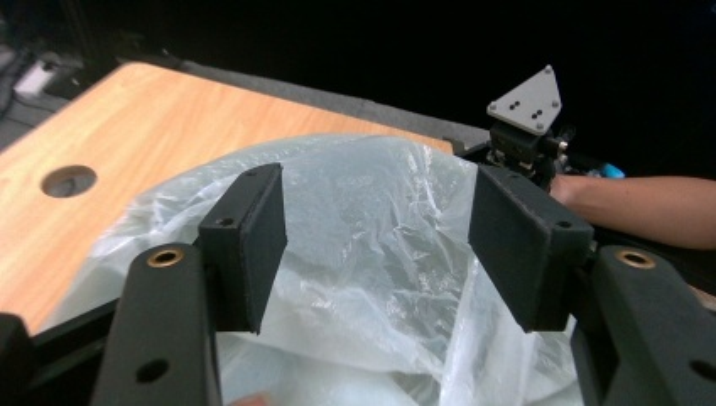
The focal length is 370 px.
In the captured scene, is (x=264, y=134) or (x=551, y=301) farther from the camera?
(x=264, y=134)

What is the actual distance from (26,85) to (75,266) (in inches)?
60.65

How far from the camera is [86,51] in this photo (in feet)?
4.46

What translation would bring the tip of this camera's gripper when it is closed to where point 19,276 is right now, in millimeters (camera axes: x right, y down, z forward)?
(-295, 68, 204)

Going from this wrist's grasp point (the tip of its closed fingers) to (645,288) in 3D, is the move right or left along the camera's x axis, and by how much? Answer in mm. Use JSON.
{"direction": "right", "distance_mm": 46}

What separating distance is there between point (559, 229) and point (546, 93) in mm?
288

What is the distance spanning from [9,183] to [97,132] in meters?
0.10

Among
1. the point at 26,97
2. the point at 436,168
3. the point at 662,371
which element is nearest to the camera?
the point at 662,371

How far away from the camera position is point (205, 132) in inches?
18.83

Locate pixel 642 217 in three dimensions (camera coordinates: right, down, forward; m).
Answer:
(0.318, 0.016, 0.406)

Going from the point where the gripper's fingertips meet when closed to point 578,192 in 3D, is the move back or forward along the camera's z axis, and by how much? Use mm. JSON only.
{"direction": "forward", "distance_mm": 284}

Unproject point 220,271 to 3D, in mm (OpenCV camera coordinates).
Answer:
(-29, 14, 77)

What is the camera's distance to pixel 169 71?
554 mm

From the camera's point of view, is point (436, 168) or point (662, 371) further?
point (436, 168)

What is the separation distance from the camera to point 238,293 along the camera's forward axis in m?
0.08

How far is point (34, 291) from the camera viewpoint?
0.31 metres

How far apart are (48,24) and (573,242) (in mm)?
1926

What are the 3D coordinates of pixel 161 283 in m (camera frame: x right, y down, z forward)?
(-0.035, 0.014, 0.066)

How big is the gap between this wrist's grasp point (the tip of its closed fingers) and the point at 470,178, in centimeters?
10.7

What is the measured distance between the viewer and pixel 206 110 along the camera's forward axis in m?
0.51

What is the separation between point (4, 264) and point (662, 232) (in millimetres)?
660

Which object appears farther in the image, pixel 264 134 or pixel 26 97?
pixel 26 97

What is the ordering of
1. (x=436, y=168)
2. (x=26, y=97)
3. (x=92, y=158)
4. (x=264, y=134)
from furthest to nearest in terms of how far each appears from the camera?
1. (x=26, y=97)
2. (x=264, y=134)
3. (x=92, y=158)
4. (x=436, y=168)

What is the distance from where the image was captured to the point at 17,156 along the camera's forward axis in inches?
15.64

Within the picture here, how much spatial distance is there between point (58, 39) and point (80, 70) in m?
0.12

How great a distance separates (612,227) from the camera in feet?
1.39

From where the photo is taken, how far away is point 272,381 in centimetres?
28.8
